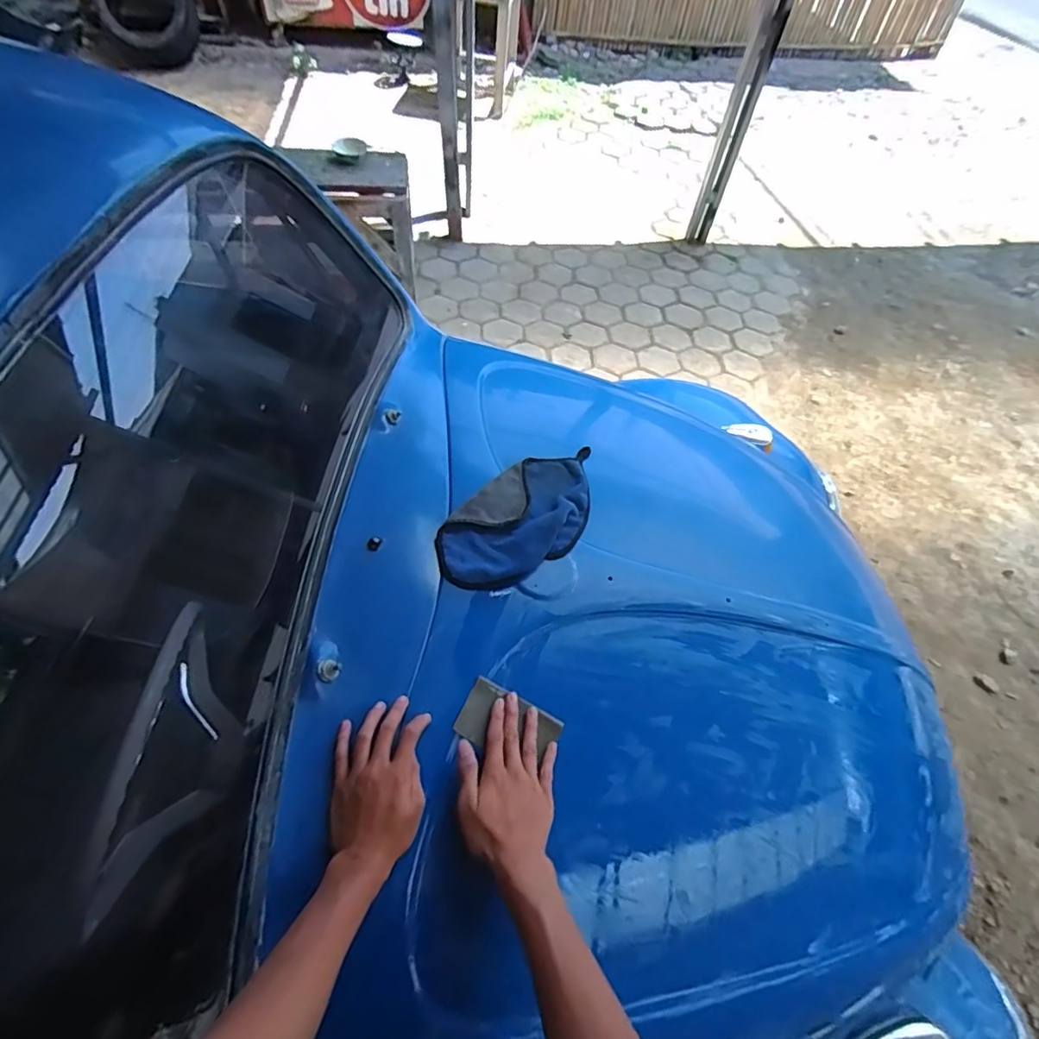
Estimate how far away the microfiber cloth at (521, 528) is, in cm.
79.2
